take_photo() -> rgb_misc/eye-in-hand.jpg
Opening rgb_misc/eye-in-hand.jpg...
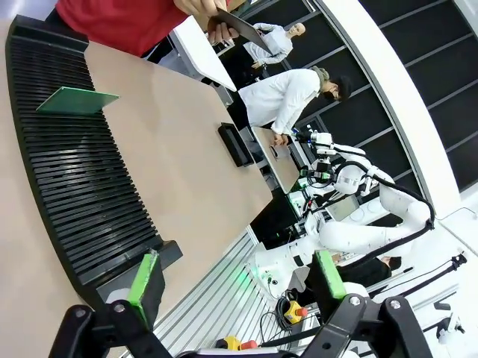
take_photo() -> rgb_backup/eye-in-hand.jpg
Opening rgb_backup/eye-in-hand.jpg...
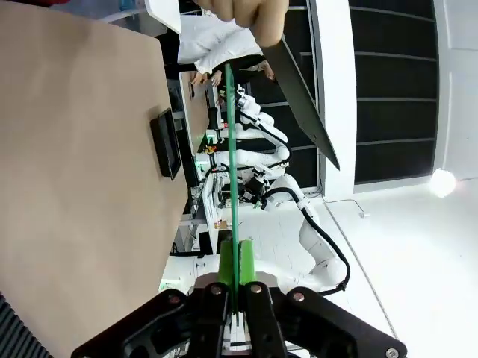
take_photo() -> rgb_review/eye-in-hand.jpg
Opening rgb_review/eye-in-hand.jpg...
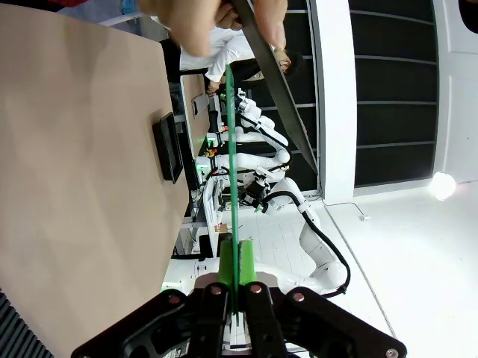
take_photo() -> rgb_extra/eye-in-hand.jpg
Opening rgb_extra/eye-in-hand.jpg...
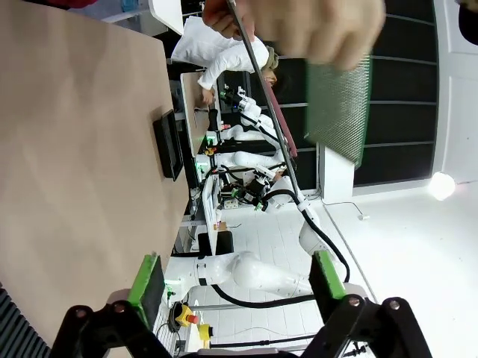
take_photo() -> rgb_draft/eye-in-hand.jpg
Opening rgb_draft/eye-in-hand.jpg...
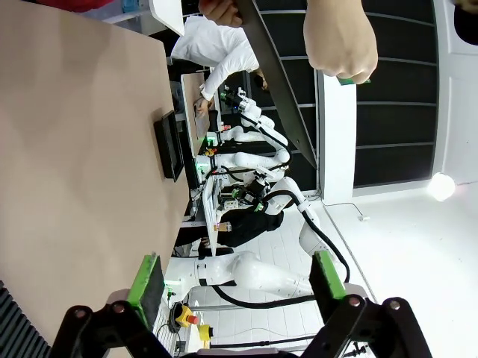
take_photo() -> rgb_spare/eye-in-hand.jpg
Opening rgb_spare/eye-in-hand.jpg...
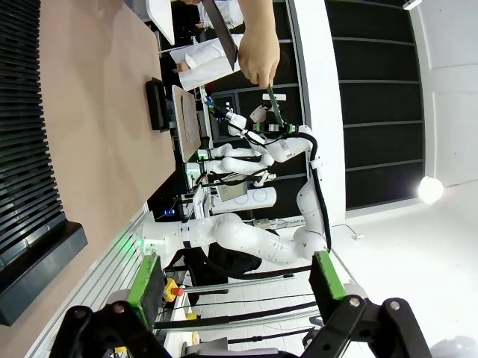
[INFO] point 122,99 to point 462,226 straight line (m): 5.526
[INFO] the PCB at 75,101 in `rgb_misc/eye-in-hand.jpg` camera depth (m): 0.330
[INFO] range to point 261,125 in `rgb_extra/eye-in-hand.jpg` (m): 1.929
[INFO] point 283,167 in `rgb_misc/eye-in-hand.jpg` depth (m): 2.416
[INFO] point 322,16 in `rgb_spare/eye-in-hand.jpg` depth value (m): 4.127
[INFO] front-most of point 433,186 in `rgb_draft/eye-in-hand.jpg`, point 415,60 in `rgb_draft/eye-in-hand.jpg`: point 433,186 in `rgb_draft/eye-in-hand.jpg`
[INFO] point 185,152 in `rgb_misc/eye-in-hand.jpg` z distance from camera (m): 0.699
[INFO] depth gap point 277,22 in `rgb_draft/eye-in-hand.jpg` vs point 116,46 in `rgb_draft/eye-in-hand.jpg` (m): 3.574
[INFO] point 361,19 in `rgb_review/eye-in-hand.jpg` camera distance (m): 3.855
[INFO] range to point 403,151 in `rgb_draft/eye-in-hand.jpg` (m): 4.930
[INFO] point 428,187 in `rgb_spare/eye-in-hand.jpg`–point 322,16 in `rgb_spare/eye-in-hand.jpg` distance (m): 3.510
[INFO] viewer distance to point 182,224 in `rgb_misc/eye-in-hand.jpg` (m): 0.542
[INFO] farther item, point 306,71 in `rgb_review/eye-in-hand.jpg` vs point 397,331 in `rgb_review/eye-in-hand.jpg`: point 306,71 in `rgb_review/eye-in-hand.jpg`
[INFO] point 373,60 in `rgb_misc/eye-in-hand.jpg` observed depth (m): 3.955
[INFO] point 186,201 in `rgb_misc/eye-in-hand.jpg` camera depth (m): 0.592
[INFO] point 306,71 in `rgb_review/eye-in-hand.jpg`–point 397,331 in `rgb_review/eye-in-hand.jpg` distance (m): 4.197
